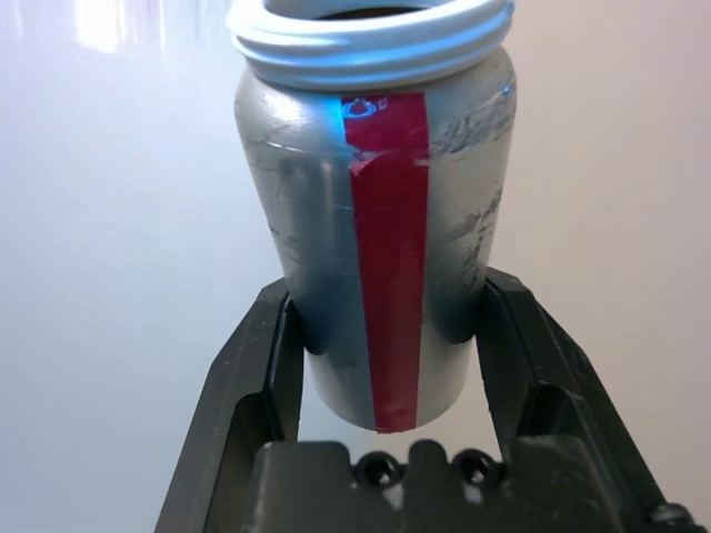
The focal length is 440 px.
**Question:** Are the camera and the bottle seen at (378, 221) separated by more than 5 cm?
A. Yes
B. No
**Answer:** A

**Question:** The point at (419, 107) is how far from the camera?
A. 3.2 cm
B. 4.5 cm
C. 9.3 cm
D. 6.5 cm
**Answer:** D

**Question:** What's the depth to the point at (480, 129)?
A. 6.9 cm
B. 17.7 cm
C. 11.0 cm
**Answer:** A

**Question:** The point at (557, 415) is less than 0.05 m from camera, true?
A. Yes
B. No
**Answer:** B

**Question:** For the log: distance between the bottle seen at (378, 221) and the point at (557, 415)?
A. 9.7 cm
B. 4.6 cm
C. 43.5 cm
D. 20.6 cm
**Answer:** B

